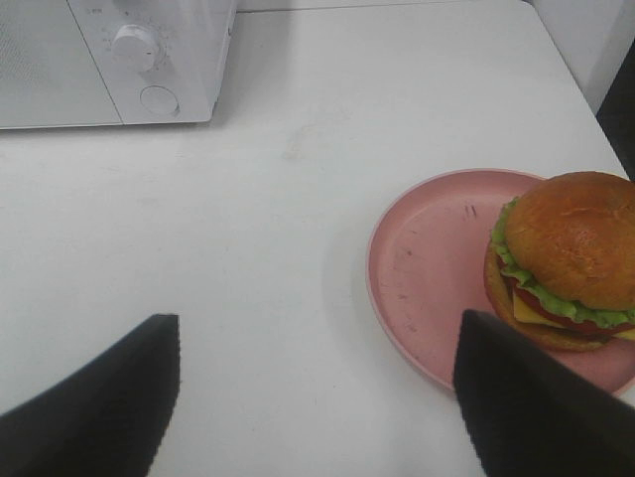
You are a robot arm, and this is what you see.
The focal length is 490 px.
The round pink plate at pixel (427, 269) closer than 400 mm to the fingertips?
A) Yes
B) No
A)
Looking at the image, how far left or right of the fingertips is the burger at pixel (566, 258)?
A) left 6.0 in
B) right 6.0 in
B)
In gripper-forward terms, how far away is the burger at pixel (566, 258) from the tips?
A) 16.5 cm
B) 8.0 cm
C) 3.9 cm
A)
